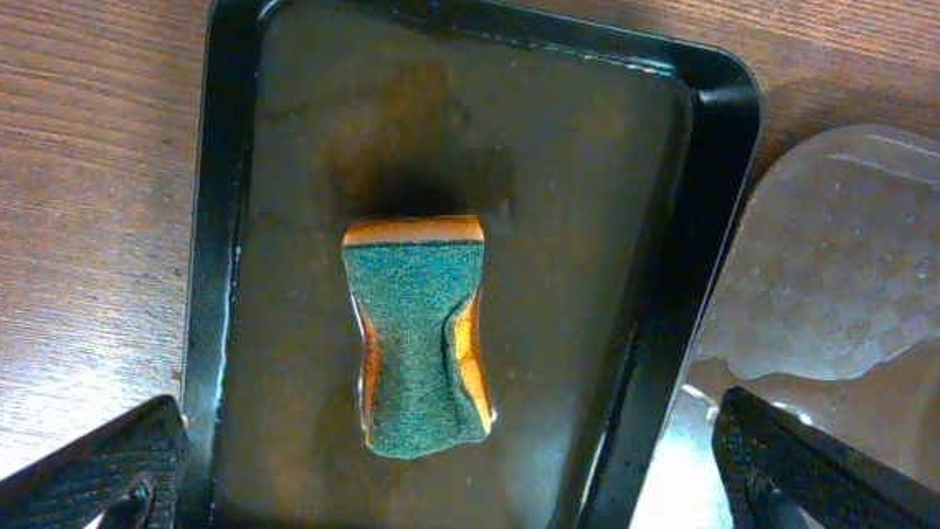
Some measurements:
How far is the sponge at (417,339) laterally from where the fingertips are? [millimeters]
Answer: 14 mm to the left.
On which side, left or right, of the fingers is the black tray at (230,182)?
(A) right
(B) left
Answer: (B) left
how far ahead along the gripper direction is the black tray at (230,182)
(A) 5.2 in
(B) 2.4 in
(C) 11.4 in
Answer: (A) 5.2 in
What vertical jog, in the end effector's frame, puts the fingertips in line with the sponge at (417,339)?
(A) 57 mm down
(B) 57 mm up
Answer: (A) 57 mm down
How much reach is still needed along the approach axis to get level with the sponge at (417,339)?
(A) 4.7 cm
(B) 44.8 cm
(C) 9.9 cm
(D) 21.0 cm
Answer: (C) 9.9 cm
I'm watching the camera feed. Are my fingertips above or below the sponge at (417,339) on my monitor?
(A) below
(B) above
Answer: (A) below
